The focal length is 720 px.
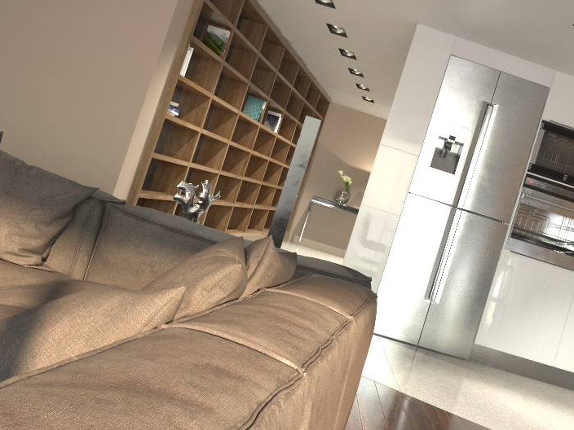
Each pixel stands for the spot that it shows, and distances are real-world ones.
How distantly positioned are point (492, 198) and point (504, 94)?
86cm

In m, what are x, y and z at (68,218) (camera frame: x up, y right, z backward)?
(-0.01, -0.78, -2.79)

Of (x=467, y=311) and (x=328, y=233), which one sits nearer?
(x=467, y=311)

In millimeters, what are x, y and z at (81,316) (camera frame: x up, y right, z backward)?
(-185, -374, -1422)

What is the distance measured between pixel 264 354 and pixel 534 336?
16.3ft

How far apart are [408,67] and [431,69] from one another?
194 mm

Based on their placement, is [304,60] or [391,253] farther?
[304,60]

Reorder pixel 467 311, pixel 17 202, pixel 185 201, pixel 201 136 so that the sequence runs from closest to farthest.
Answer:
pixel 17 202, pixel 185 201, pixel 467 311, pixel 201 136

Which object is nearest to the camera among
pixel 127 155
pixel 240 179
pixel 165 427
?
pixel 165 427

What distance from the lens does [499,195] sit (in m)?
5.67

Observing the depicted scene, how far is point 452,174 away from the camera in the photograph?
568cm

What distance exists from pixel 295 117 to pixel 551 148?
197 inches

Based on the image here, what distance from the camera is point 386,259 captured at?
18.8ft

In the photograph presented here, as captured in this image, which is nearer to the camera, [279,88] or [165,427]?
[165,427]

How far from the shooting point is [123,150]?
535cm

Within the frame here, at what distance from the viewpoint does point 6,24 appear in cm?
555

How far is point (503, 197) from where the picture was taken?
567cm

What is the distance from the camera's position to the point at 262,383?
3.58 ft

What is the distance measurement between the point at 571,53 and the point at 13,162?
3935 millimetres

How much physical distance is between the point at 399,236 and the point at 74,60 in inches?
108

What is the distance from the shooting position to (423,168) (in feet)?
18.7

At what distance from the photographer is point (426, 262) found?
5.71 metres

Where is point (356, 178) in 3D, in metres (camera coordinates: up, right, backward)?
(0.62, 1.20, -12.36)
